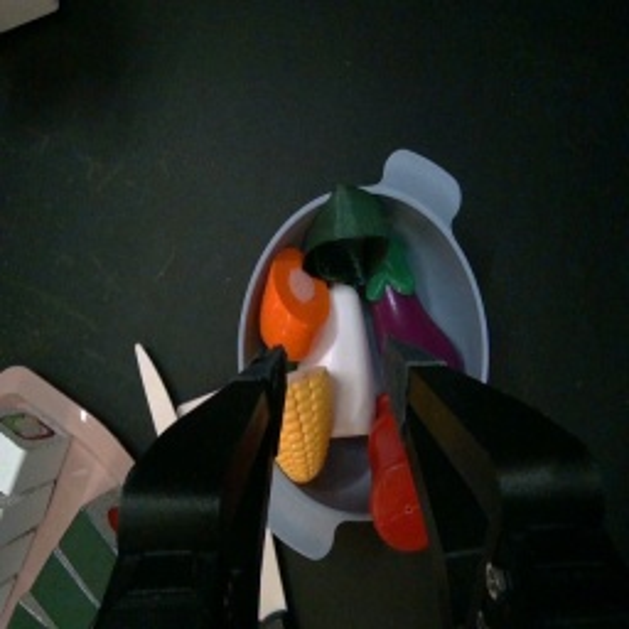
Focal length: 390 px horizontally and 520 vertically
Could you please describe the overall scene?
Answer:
The photo looks down on a dark surface where a pale blue-grey bowl with two handles holds colourful toy food, including a yellow corn cob, a purple eggplant, an orange piece and a red item. Two black gripper fingers extend over the bowl from the bottom of the view. At the left, part of a pink tray holding white and green pieces is visible, with a pale, pointed object lying between the tray and the bowl.
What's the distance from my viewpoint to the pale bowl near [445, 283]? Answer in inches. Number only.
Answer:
7.7
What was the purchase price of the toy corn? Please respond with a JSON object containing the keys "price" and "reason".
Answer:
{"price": null, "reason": "The purchase price of the toy corn cannot be determined from the photo."}
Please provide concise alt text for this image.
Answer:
A gripper is positioned above a pale blue-grey bowl of toy vegetables on a dark surface.
